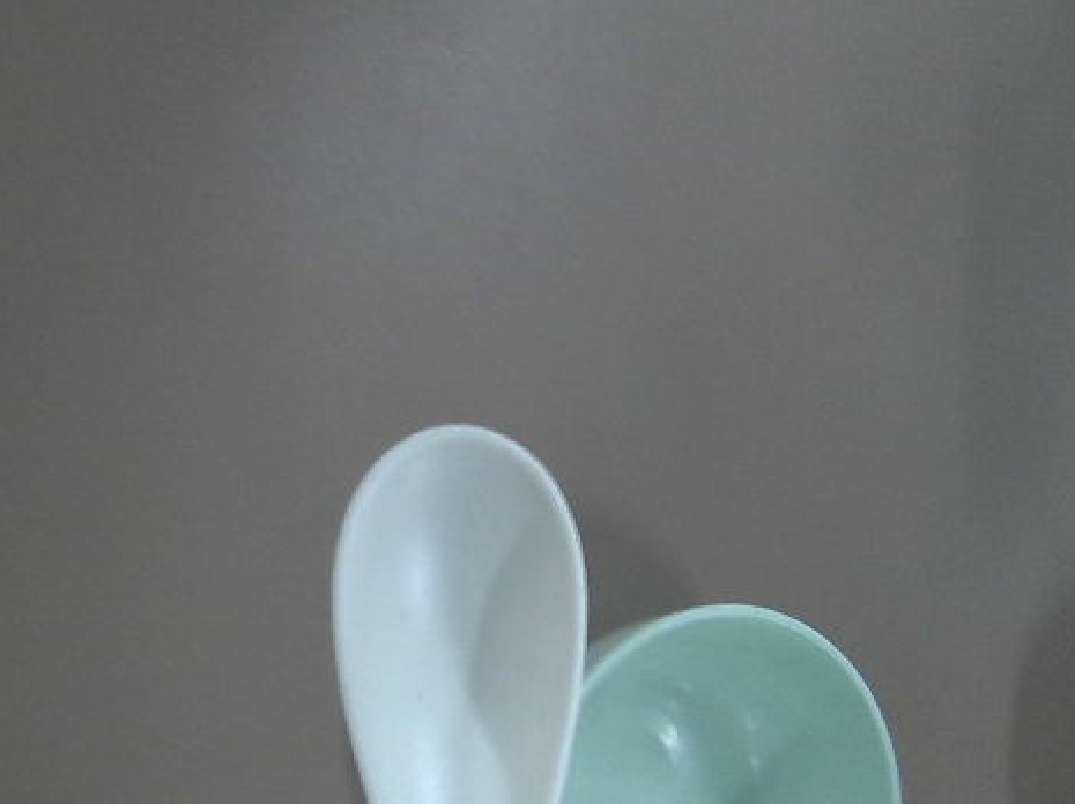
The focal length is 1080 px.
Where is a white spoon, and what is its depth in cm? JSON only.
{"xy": [458, 571], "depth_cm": 16.7}
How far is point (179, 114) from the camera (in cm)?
28.2
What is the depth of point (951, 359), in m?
0.398
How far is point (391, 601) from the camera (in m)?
0.162
